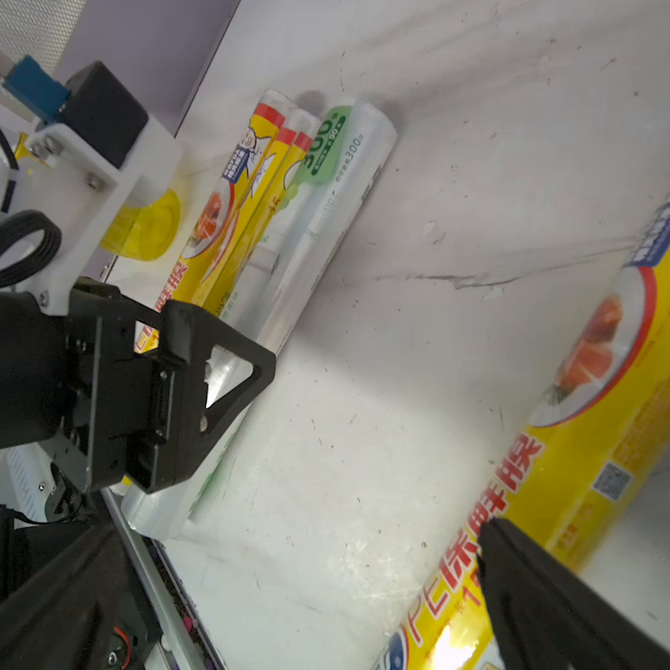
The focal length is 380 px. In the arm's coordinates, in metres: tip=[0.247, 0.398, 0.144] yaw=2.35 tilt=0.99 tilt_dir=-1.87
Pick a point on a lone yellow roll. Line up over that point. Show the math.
Lone yellow roll: pixel (625, 358)
Where the gripper would land: (441, 513)
Error right in the picture: about 0.082 m
Error up in the picture: about 0.054 m
Picture right, in the arm's axes = (cos(yaw), sin(yaw)) = (cos(2.35), sin(2.35)) = (-0.703, 0.711)
Picture up, in the arm's axes = (-sin(yaw), cos(yaw)) = (-0.711, -0.703)
Move = error right * picture right + error up * picture up = 0.082 * (-0.703, 0.711) + 0.054 * (-0.711, -0.703) = (-0.096, 0.020) m
Goal = tip + move = (0.247, 0.398) + (-0.096, 0.020) = (0.151, 0.418) m
Distance to move = sqrt((-0.096)^2 + 0.020^2) = 0.098 m
Lined up before the move (within 0.02 m)? 0.098 >= 0.02, so no
